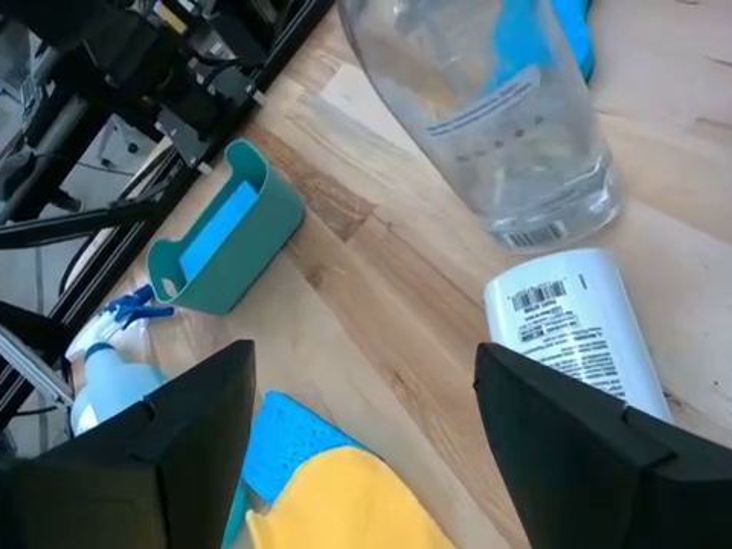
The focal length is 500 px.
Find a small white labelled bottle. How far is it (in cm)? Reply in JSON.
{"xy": [555, 302], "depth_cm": 23.7}
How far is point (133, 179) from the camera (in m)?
0.762
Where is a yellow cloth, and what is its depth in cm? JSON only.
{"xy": [345, 505], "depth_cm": 28.2}
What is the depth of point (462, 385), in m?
0.289
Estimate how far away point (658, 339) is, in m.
0.235
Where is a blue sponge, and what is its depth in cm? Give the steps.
Location: (295, 435)
Opposite edges: (261, 498), (317, 416)
Size in pixels = sqrt((317 - 261)^2 + (498 - 416)^2) = 99 px
True size ≈ 6.6 cm
Depth = focal length * true size / size in pixels = 500 * 6.6 / 99 = 33.3 cm
